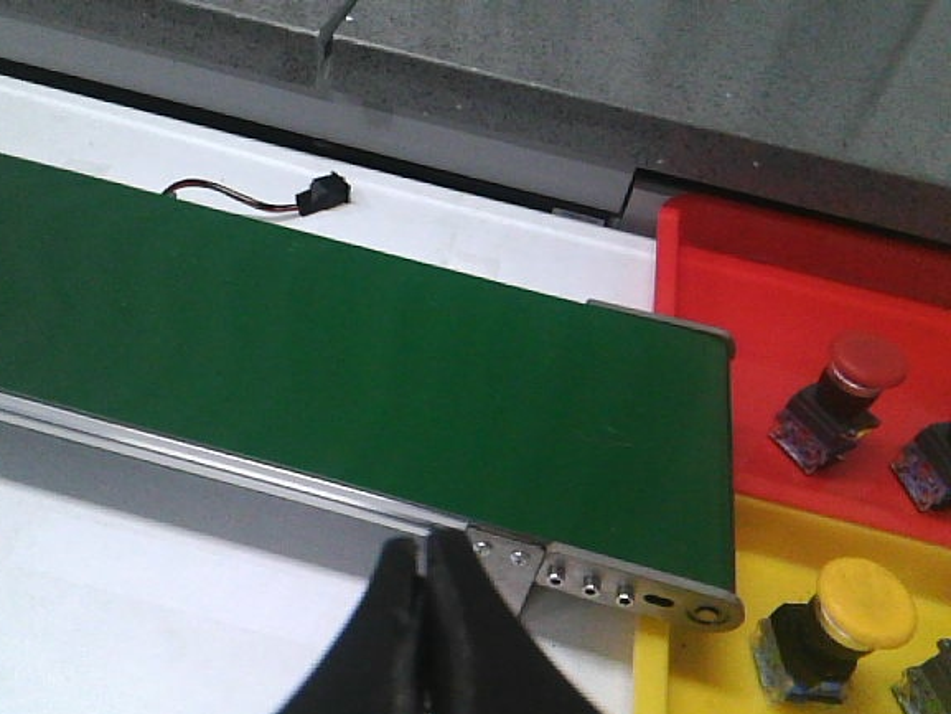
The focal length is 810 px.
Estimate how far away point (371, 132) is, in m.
0.593
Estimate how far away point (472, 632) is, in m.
0.085
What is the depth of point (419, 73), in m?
0.536
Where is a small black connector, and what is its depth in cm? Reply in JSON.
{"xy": [330, 190], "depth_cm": 56.2}
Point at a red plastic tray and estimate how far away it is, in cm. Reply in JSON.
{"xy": [788, 281], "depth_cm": 57.0}
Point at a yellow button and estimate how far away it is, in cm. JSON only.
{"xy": [864, 602], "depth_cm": 31.8}
